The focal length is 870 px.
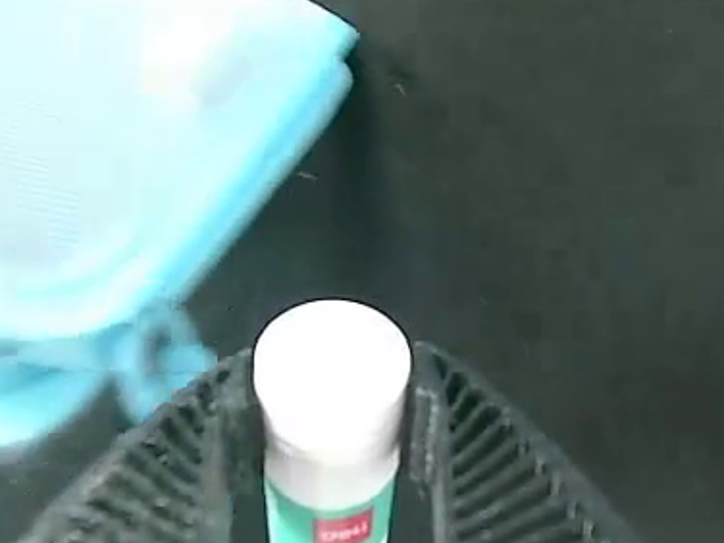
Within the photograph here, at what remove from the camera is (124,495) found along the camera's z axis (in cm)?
10.1

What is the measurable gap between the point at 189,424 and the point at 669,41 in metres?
0.221

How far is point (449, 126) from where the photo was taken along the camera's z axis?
27.3 cm

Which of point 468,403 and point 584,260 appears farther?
point 584,260

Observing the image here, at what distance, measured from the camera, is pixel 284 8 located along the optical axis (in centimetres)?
28.0

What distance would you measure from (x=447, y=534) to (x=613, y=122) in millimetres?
201

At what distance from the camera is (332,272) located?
265 mm

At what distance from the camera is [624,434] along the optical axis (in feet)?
0.816

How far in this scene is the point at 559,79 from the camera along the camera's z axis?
0.901ft

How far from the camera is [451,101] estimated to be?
0.903 feet

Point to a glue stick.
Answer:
(330, 480)

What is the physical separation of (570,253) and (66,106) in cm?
16.1

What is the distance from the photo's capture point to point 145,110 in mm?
269

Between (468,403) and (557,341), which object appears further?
(557,341)

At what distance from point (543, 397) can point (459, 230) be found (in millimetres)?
57

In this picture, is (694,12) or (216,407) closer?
(216,407)

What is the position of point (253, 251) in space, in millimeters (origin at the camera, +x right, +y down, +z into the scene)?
(-33, -6, 268)

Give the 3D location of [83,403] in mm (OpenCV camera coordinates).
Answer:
(-81, 38, 257)
